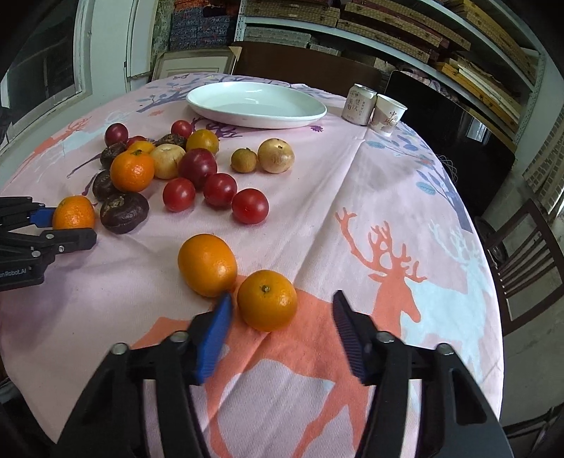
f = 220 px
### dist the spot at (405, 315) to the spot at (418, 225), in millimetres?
~120 millimetres

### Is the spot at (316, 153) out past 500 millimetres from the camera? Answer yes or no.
no

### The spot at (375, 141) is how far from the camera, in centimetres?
~35.6 centimetres

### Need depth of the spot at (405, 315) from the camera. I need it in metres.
~0.147 metres

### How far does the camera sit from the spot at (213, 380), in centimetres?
~10.0 centimetres

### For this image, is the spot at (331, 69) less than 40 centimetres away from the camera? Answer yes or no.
no

